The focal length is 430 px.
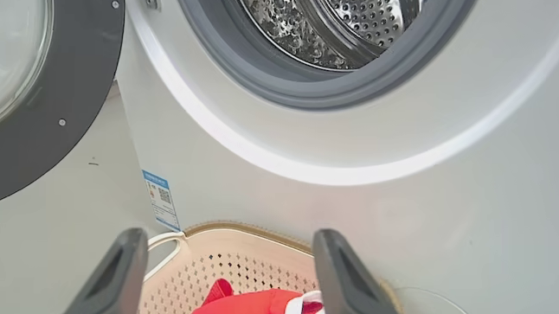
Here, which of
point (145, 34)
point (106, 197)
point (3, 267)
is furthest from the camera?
point (106, 197)

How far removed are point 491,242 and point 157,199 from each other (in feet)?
1.53

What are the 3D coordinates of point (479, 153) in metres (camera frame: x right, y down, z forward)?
(0.157, 0.000, 0.372)

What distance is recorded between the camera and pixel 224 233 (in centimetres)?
52.6

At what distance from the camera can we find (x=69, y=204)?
3.000 ft

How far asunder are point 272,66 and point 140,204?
21.05 inches

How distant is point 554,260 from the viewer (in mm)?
371

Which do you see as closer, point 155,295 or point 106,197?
point 155,295

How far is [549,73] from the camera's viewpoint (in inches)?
13.00

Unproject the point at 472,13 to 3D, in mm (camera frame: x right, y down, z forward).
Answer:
(139, -103, 360)

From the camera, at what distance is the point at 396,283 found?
45.9cm

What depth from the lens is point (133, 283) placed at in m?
0.09

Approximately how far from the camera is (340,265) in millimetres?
97

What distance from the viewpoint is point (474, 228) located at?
396mm

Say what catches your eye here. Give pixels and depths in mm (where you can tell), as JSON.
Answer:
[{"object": "door", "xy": [75, 109]}, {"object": "basket", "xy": [196, 282], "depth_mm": 528}]

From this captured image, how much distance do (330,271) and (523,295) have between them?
0.37 meters

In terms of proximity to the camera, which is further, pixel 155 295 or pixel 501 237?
pixel 155 295

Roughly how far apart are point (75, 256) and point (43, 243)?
9.7 centimetres
